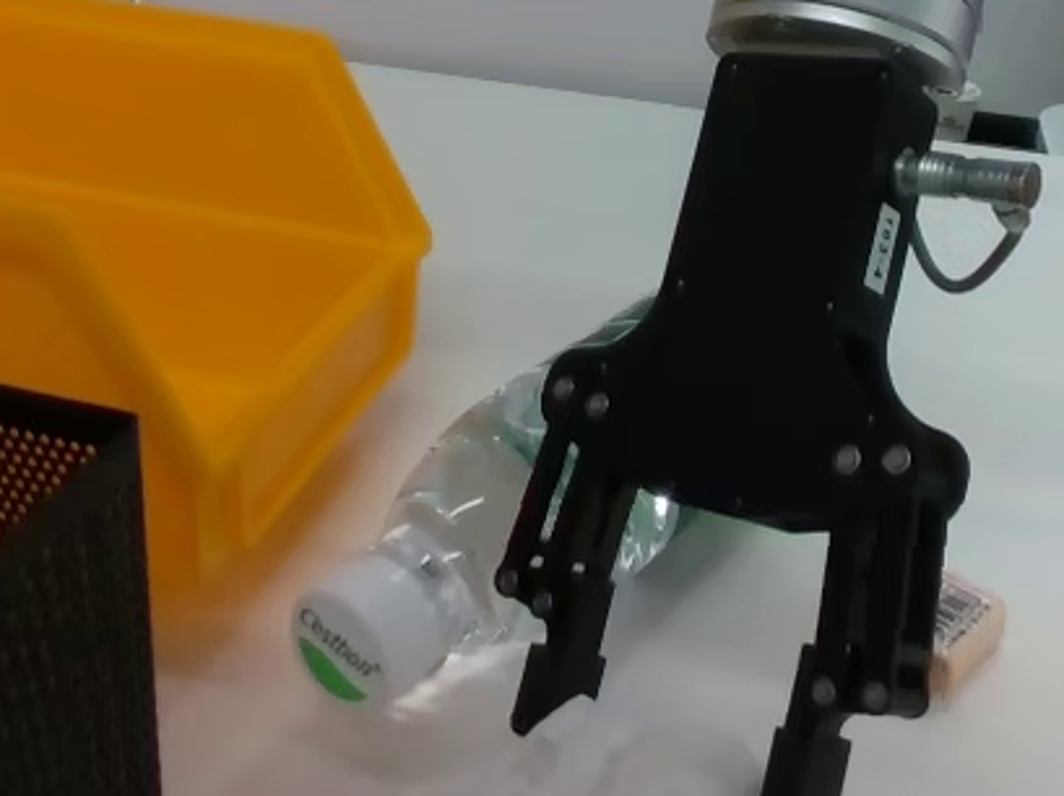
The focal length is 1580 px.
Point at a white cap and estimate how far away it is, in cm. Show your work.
Position in the image: (368, 628)
Opposite edges: (313, 678), (427, 588)
Size in pixels = sqrt((427 - 313)^2 + (678 - 588)^2) = 145 px
True size: about 3.2 cm
Distance = focal length * true size / size in pixels = 1580 * 3.2 / 145 = 34.9 cm
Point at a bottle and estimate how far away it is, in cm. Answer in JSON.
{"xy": [414, 602], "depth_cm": 35.2}
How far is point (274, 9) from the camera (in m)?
0.82
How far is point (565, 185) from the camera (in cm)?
68.1
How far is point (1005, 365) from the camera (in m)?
0.56
